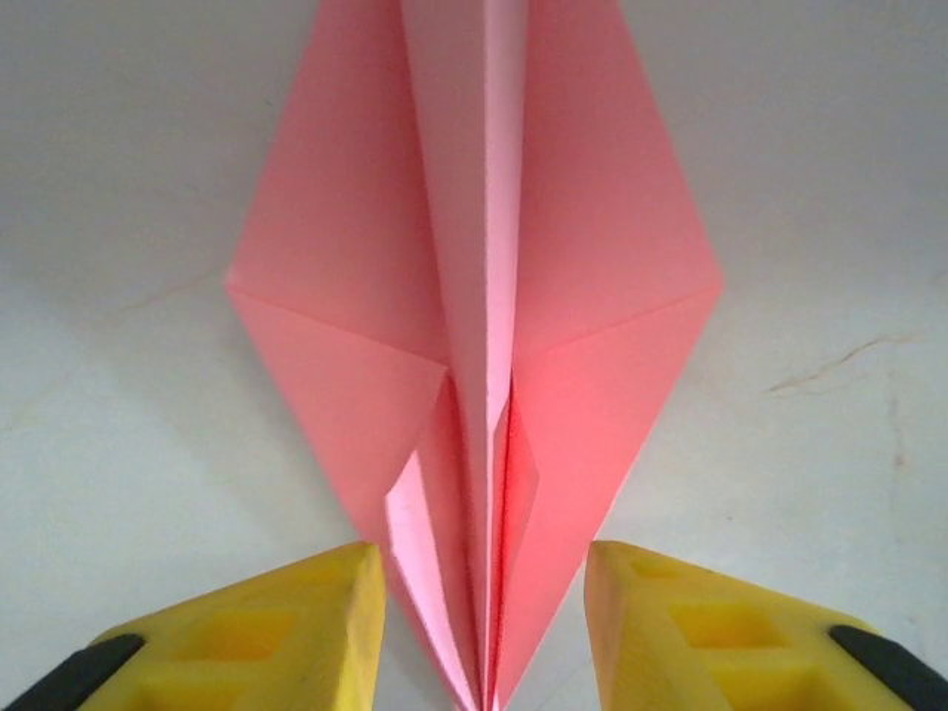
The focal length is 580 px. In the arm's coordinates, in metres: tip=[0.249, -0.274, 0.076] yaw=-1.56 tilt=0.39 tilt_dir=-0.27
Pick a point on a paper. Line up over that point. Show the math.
Paper: pixel (476, 280)
Spot straight below the gripper: (461, 486)
Error right in the picture ≈ 0.004 m
Error up in the picture ≈ 0.049 m
Picture right, in the arm's axes = (cos(yaw), sin(yaw)) = (cos(-1.56), sin(-1.56)) = (0.011, -1.000)
Picture up, in the arm's axes = (-sin(yaw), cos(yaw)) = (1.000, 0.011)
Move = error right × picture right + error up × picture up = 0.004 × (0.011, -1.000) + 0.049 × (1.000, 0.011) = (0.049, -0.003) m
New position = tip + move = (0.249, -0.274) + (0.049, -0.003) = (0.298, -0.277) m
Distance to move = √(0.049² + (-0.003)²) = 0.049 m
Lined up already (within 0.02 m)? 0.049 ≥ 0.02, so no
